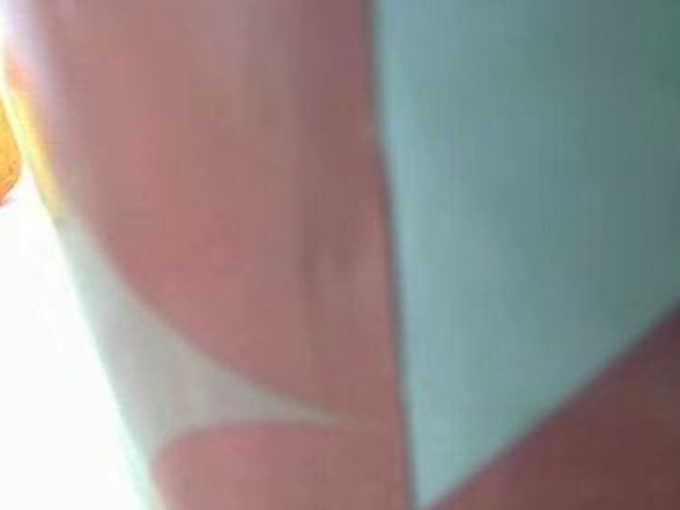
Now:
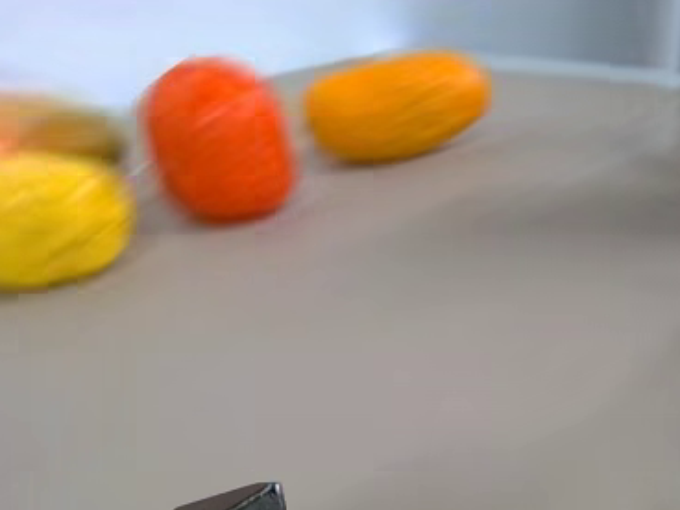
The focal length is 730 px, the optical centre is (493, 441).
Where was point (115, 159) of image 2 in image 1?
out of view
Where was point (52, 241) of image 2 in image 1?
out of view
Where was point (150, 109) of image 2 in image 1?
out of view
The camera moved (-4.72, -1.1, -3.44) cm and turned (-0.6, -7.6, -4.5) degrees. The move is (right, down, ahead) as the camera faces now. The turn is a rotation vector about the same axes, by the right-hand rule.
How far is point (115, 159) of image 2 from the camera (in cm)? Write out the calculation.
Same point in image 1: out of view, so can't triangulate
Estimated depth ≈ 35.7 cm
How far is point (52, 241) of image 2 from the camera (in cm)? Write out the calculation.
Same point in image 1: out of view, so can't triangulate
Estimated depth ≈ 28.7 cm
